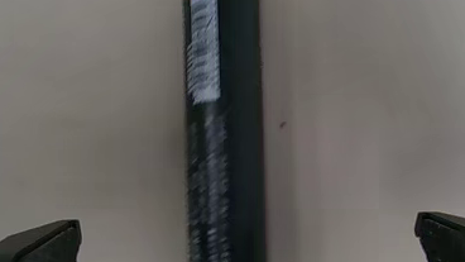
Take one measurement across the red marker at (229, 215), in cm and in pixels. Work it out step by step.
True size ≈ 1.9 cm
Opposite edges: (189, 217), (266, 215)
Apparent size = √((266 - 189)² + (217 - 215)²) = 77 px
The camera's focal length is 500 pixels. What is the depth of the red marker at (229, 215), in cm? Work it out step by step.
Distance = focal length · true size / apparent size = 500 · 1.9 / 77 = 12.3 cm
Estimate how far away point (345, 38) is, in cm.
12.7
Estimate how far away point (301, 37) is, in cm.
12.7
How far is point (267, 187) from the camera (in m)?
0.12
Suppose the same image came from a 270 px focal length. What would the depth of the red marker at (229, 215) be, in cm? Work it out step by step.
Distance = focal length · true size / apparent size = 270 · 1.9 / 77 = 6.7 cm
